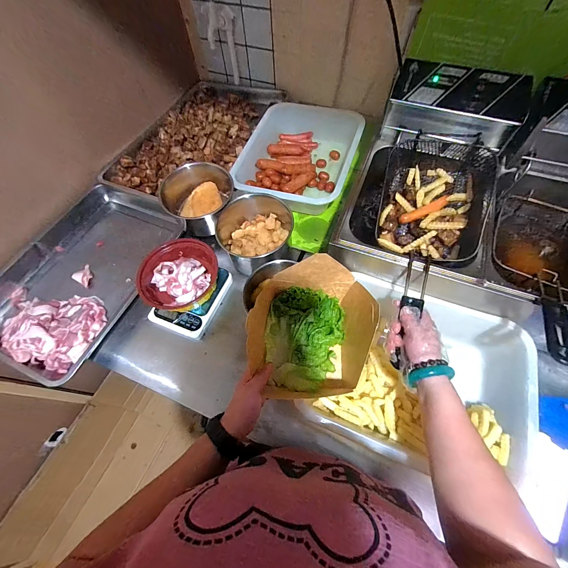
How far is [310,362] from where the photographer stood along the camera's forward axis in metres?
0.47

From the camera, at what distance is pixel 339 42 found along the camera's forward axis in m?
0.83

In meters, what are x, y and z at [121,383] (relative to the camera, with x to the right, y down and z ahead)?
(-0.687, 0.422, 1.169)

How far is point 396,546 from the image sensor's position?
196 mm

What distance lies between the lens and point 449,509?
31.2 centimetres

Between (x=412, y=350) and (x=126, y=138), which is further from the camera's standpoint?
(x=126, y=138)

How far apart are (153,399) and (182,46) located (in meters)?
1.42

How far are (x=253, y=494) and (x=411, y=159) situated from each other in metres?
0.65

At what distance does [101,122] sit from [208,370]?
2.618ft

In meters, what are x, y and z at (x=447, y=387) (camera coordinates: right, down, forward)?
(0.218, 0.137, 0.368)

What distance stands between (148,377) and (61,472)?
87.3cm

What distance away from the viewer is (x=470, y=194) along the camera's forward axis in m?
0.57

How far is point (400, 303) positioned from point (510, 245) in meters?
0.35

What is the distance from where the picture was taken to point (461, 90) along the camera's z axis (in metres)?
0.56

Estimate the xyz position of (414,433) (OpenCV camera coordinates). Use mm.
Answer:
(214, 247, 456)

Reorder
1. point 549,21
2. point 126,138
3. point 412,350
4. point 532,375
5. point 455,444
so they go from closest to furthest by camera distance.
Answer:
point 455,444, point 412,350, point 532,375, point 549,21, point 126,138

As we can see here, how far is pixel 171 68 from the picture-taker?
95.4 cm

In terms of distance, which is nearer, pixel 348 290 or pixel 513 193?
pixel 348 290

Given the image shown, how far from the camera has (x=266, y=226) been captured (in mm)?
699

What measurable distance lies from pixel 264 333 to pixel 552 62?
0.85 metres

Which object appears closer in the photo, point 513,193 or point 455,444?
point 455,444

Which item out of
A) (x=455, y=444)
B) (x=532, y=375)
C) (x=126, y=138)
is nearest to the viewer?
(x=455, y=444)

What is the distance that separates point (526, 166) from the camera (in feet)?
1.88
